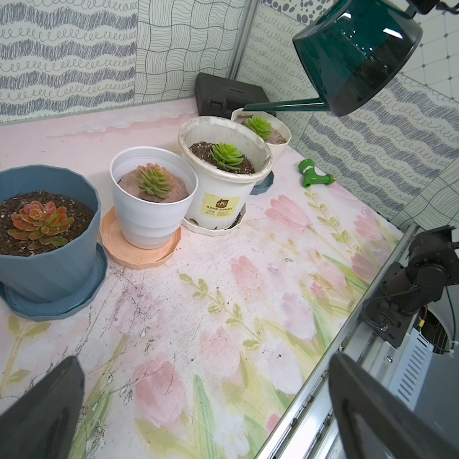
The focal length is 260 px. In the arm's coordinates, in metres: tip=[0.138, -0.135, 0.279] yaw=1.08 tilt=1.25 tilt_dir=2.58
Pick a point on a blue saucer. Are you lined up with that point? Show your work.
Blue saucer: at (59, 310)
Where the gripper would land if lowered vertically: (155, 451)
Gap right in the image: about -0.144 m
Gap up in the image: about 0.132 m
Image right, in the arm's axes = (cos(yaw), sin(yaw)) = (cos(1.08), sin(1.08)) = (0.471, 0.882)
Image up, in the arm's axes = (-sin(yaw), cos(yaw)) = (-0.882, 0.471)
Move = gap right * image right + gap up * image up = -0.144 * (0.471, 0.882) + 0.132 * (-0.882, 0.471) = (-0.184, -0.065) m
New position = tip + move = (0.138, -0.135) + (-0.184, -0.065) = (-0.046, -0.200) m
Distance to move = sqrt((-0.184)^2 + (-0.065)^2) = 0.195 m
Lined up (within 0.02 m)? 0.195 >= 0.02, so no
